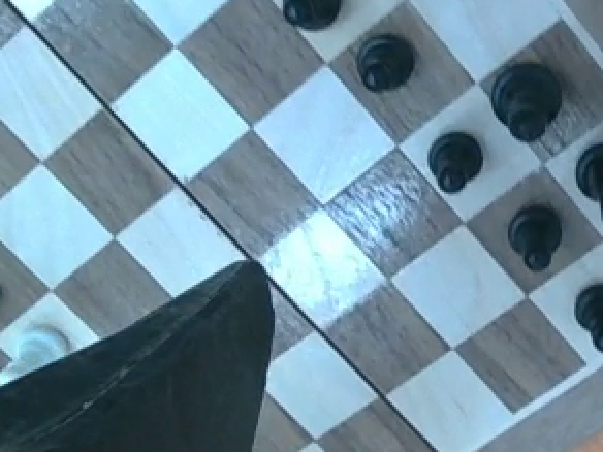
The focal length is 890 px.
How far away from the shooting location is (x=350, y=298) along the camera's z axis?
27.9cm

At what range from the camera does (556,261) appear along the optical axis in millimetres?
259

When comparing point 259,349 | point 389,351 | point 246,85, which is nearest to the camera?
point 259,349

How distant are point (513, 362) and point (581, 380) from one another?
2.3 cm

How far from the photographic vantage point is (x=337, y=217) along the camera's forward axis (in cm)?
26.9

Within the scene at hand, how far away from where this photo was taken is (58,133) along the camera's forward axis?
0.278 meters

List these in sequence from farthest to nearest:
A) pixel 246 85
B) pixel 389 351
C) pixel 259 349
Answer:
pixel 389 351 → pixel 246 85 → pixel 259 349

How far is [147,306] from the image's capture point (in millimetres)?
295

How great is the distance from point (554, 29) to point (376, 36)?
49 mm

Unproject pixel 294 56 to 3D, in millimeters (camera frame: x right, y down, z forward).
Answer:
(-1, -48, 253)

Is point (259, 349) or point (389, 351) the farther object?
point (389, 351)

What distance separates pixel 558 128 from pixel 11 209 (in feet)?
0.549

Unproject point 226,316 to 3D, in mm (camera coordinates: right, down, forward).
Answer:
(-10, 12, 127)

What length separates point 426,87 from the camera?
248 mm

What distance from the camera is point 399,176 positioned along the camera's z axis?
0.260 metres

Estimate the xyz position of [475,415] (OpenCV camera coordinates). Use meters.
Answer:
(0.057, 0.062, 0.286)

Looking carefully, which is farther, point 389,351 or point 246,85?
point 389,351

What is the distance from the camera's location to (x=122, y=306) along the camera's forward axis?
0.976 ft

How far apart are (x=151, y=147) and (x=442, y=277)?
94mm

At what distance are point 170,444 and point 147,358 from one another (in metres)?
0.010

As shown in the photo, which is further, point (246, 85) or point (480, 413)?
point (480, 413)

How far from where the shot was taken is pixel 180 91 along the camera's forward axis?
0.868ft

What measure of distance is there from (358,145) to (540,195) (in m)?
0.055
